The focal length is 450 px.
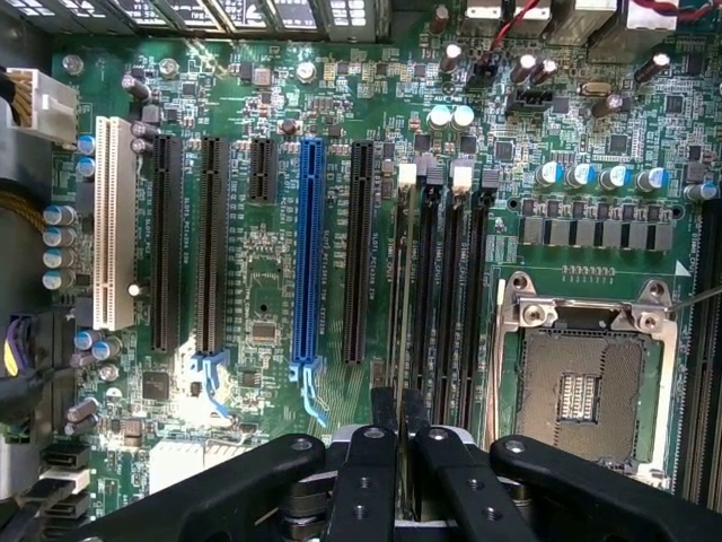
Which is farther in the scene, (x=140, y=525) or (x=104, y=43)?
(x=104, y=43)

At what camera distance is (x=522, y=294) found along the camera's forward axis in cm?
18.3

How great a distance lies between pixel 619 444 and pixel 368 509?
0.515 ft

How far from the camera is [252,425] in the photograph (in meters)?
0.193

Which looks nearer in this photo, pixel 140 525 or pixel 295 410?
pixel 140 525

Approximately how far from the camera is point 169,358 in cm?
19.3

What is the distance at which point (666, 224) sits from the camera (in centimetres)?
17.7

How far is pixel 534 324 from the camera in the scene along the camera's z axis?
179mm

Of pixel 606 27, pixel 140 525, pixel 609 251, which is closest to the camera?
pixel 140 525

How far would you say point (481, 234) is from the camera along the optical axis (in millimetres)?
181

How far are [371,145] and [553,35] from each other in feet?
0.269

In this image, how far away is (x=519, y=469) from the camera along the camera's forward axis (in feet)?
0.316

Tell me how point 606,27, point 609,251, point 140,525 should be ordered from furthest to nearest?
point 609,251 → point 606,27 → point 140,525

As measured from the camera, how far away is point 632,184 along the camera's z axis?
0.180 meters

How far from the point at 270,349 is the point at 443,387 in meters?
0.076

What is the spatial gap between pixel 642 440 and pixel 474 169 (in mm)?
135

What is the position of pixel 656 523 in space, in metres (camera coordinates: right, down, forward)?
(0.049, 0.041, 0.073)

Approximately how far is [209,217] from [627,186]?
0.171m

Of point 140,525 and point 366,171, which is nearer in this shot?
point 140,525

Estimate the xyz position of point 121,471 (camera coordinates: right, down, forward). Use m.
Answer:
(-0.107, 0.087, 0.197)

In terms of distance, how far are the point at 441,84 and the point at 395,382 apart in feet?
0.406

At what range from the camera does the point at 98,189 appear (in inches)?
6.86

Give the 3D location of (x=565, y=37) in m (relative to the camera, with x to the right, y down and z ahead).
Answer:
(0.080, -0.093, 0.171)
